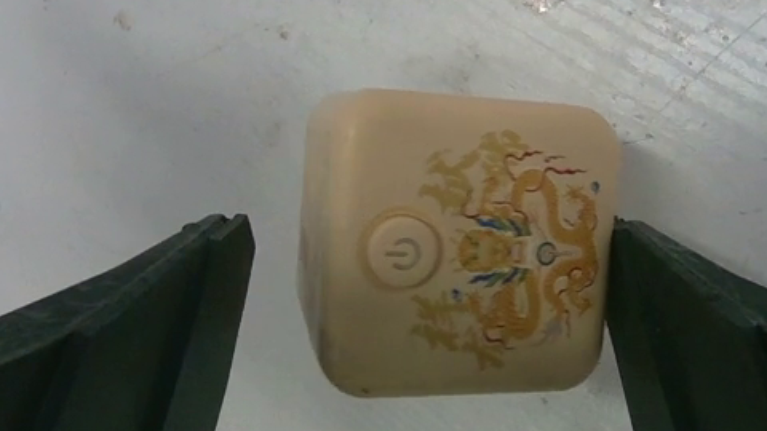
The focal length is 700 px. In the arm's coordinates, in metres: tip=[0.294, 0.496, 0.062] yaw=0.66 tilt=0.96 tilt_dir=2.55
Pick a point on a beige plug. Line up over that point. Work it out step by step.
Beige plug: pixel (457, 209)
Going straight down, the gripper lands at: (421, 228)
Offset right in the image ≈ 0.017 m
Offset up in the image ≈ 0.006 m
Image right, in the arm's axes = (cos(yaw), sin(yaw)) = (cos(0.66), sin(0.66)) = (0.790, 0.613)
Image up, in the arm's axes = (-sin(yaw), cos(yaw)) = (-0.613, 0.790)
Move = offset right × image right + offset up × image up = 0.017 × (0.790, 0.613) + 0.006 × (-0.613, 0.790) = (0.010, 0.015) m
Target = tip + move = (0.294, 0.496) + (0.010, 0.015) = (0.304, 0.511) m
Length of the move = √(0.010² + 0.015²) = 0.018 m
Already lined up (within 0.02 m)? 0.018 < 0.02, so yes
